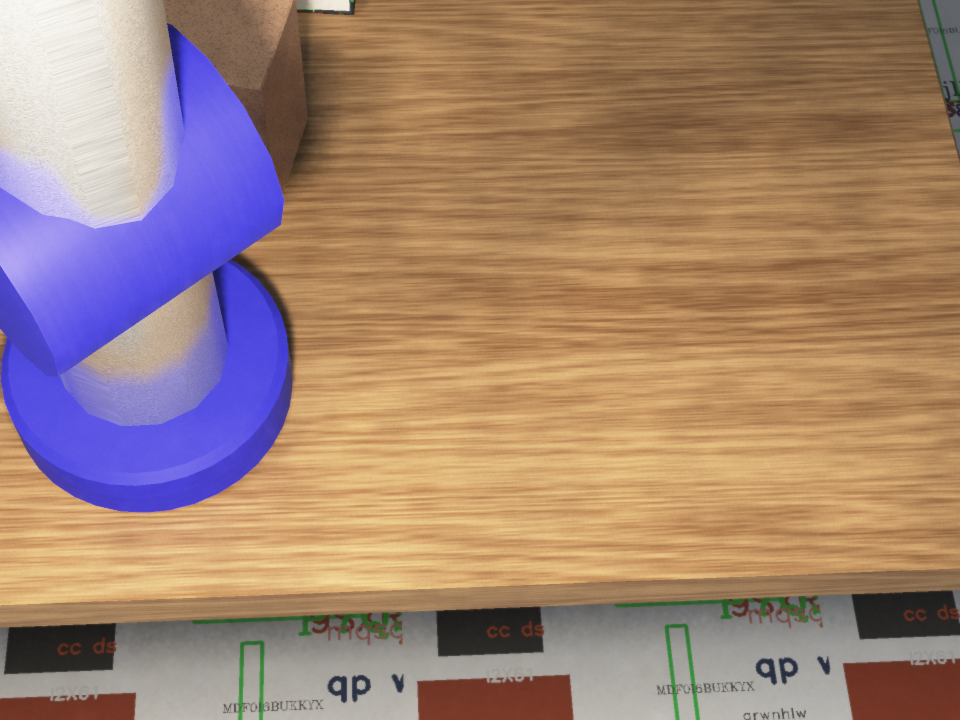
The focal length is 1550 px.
Operator: which is nearer, the spot at pixel (x=44, y=395) or the spot at pixel (x=596, y=638)
Return JSON.
Robot: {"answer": "spot at pixel (x=44, y=395)"}
Operator: Estimate the true distance between the spot at pixel (x=551, y=646) and the spot at pixel (x=434, y=695). (Unit: m) Return JSON.
Robot: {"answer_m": 0.11}
Operator: Pick the farther one: the spot at pixel (x=187, y=76) or the spot at pixel (x=879, y=705). Return JSON.
Robot: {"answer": "spot at pixel (x=879, y=705)"}
Operator: How far is the spot at pixel (x=596, y=638) to the spot at pixel (x=126, y=585), in m? Return JSON.
Robot: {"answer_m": 0.71}
Operator: What is the distance between the camera and the spot at pixel (x=434, y=695), in m? Return JSON.
Robot: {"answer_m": 1.29}
Operator: Depth of the spot at pixel (x=126, y=585) from the viewer, in m? Return JSON.
Robot: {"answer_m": 0.67}
Operator: Where along the depth axis is the spot at pixel (x=551, y=646), counting from the camera, in m? Return JSON.
Robot: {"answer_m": 1.31}
